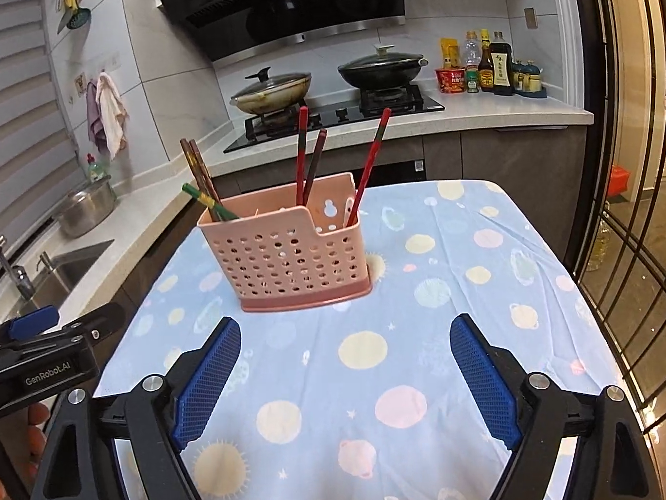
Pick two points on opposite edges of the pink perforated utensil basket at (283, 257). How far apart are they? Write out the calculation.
Actual size: about 15.9 cm
Edge pixels: (272, 187), (297, 309)
Apparent size = sqrt((297 - 272)^2 + (309 - 187)^2) = 125 px
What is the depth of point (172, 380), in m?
0.072
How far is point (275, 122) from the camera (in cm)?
106.6
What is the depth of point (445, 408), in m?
0.240
